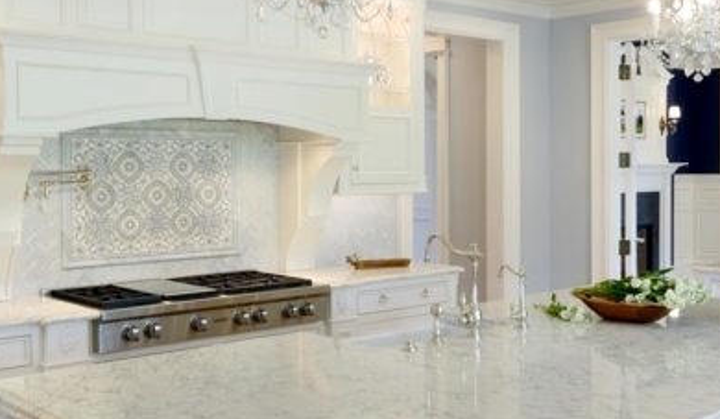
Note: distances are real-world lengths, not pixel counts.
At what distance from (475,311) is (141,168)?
2196 mm

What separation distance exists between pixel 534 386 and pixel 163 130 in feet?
9.67

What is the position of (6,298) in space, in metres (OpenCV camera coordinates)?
(-1.47, 0.38, 4.32)

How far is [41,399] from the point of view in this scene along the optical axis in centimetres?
229

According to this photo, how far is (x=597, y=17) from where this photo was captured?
6522mm

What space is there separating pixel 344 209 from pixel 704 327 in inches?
111

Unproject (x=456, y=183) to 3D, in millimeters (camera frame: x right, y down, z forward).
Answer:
(714, -185, 7360)

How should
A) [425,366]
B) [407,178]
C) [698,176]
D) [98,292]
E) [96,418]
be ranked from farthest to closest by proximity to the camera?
1. [698,176]
2. [407,178]
3. [98,292]
4. [425,366]
5. [96,418]

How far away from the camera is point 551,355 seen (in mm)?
2740

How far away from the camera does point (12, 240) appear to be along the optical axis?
4.21 m

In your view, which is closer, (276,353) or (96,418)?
(96,418)

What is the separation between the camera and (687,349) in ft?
9.08

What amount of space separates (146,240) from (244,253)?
0.55 meters

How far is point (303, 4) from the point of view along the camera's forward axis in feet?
9.44

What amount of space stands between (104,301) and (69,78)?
2.92 ft

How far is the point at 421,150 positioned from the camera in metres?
5.70

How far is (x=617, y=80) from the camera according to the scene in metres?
6.53

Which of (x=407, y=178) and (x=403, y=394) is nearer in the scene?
(x=403, y=394)

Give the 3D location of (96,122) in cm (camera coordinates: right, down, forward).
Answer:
(-104, -34, 414)

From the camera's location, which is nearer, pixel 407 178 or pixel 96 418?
pixel 96 418

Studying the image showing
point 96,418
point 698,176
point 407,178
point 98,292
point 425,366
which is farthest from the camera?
point 698,176

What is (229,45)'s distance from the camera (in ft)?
15.0

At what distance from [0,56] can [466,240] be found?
4.08 m
